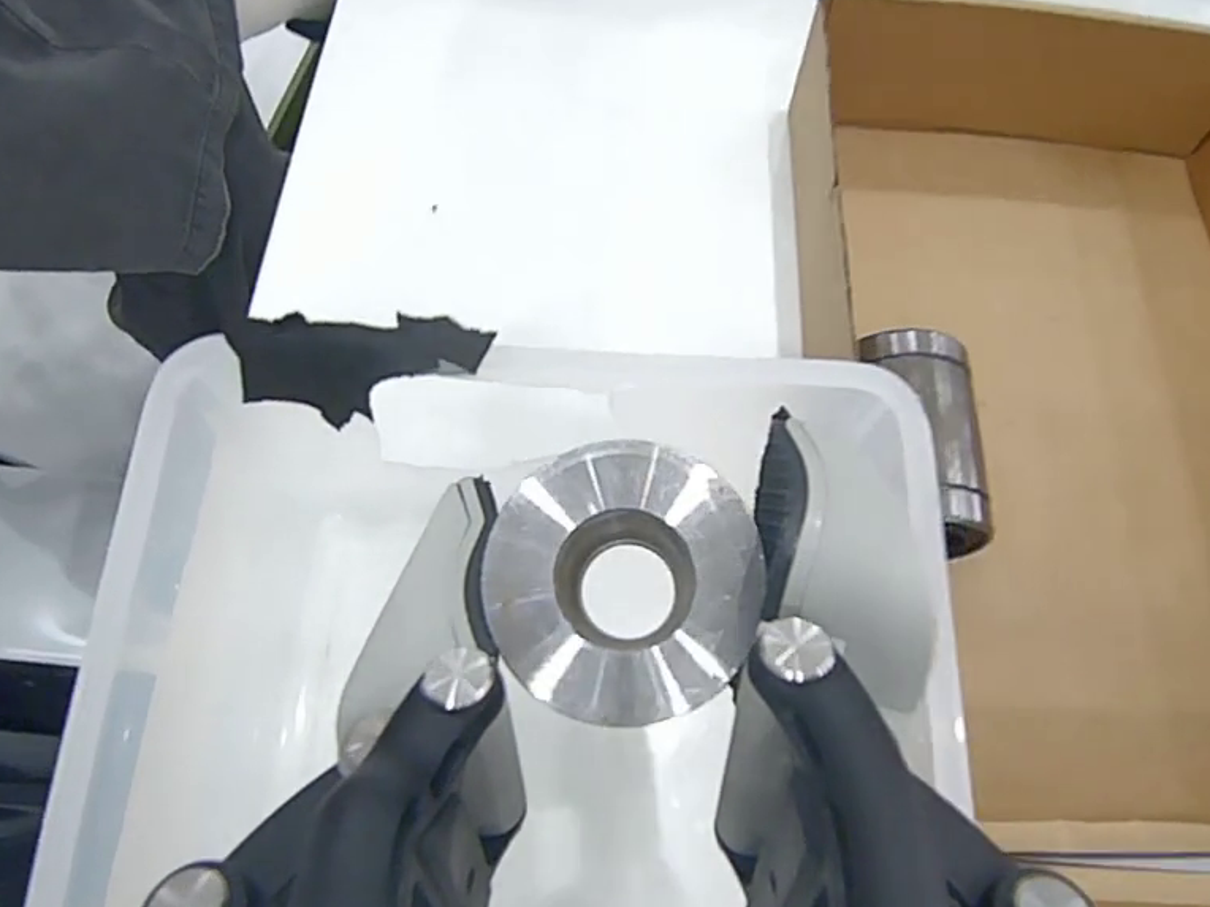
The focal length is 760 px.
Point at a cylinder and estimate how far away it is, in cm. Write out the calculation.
Pixel: (928, 360)
Opposite edges: (902, 329), (992, 533)
Apparent size = sqrt((992 - 902)^2 + (533 - 329)^2) = 223 px
Real size ≈ 7.4 cm
Depth = focal length * real size / apparent size = 760 * 7.4 / 223 = 25.2 cm
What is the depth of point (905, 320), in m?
0.319
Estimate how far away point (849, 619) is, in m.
0.097
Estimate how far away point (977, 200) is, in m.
0.346
